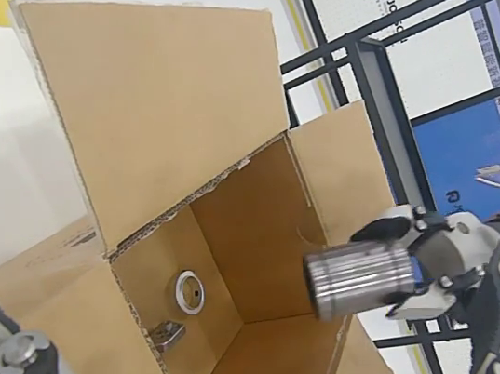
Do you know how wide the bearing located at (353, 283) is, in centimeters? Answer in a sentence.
The true width of the bearing located at (353, 283) is 5 centimeters.
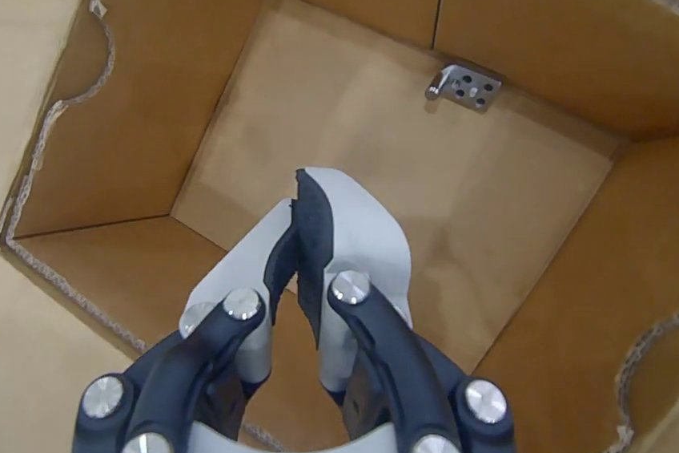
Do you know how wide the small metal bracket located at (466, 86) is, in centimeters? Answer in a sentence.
The true width of the small metal bracket located at (466, 86) is 3 centimeters.
